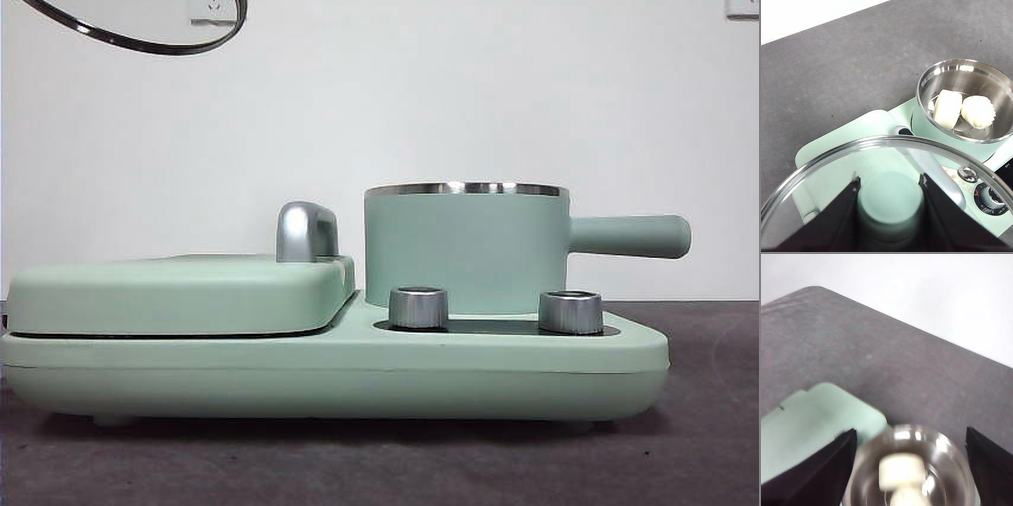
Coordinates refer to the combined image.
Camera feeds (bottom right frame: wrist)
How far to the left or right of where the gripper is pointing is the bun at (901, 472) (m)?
left 0.013 metres

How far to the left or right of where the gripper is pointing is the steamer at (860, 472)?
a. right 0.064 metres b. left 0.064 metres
b

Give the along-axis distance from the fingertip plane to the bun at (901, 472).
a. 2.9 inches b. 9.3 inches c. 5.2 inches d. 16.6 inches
c

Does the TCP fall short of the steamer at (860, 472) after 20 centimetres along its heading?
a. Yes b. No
b

